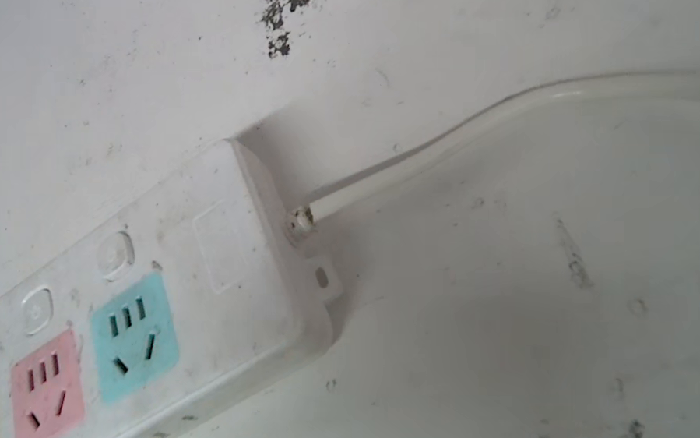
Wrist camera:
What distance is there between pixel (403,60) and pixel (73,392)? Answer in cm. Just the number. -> 17.0
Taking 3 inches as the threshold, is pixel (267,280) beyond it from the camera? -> yes
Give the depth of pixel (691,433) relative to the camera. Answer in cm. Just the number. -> 14.7
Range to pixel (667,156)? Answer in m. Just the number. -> 0.169
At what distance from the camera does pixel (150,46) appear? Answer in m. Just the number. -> 0.265
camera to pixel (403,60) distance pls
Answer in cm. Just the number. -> 21.0
